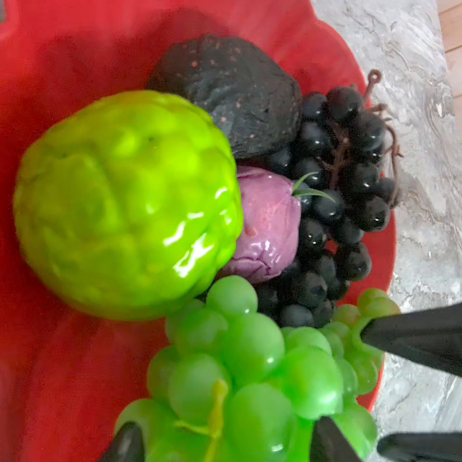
**Which is further into the scene, the small purple ball at x=267, y=222 or the bumpy lime-green ball at x=124, y=204?**
the small purple ball

**Planning a pinch grasp on the bumpy lime-green ball at x=124, y=204: how wide is it?**
6.9 cm

**Determine the distance from the small purple ball at x=267, y=222 to the bumpy lime-green ball at x=124, y=204.**
7.7 cm

